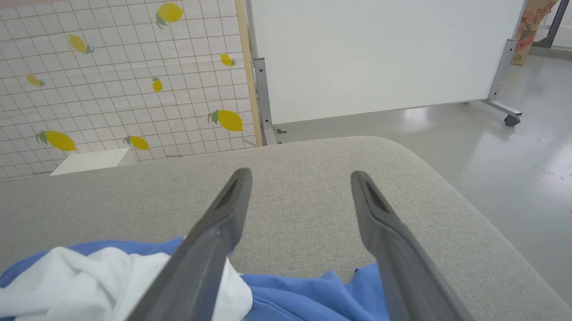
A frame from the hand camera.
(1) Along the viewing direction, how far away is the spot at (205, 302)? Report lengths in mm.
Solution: 63 millimetres or so.
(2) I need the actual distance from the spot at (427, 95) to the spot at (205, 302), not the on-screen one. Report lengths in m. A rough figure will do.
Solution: About 1.32 metres, straight-line.
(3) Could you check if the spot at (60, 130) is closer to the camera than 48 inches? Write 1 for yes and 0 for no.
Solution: 1
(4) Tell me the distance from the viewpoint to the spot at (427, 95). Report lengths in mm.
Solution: About 1141 millimetres from the camera.
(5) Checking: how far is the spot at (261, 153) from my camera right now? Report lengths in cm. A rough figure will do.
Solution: It's about 43 centimetres away.
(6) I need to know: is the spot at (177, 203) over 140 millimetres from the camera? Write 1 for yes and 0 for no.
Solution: 1
